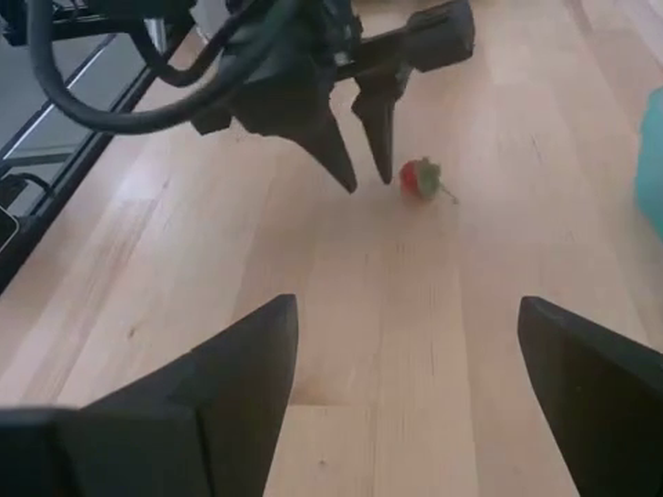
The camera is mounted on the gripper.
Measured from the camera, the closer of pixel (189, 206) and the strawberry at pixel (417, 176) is the strawberry at pixel (417, 176).
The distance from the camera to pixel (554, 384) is nine centimetres.
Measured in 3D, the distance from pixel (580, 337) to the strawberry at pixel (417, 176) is twenty-five centimetres.
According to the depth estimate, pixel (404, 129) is thirty-eight centimetres from the camera.
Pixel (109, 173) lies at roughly forty-three centimetres from the camera.
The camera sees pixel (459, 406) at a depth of twenty-two centimetres.
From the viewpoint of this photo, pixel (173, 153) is forty-three centimetres away.
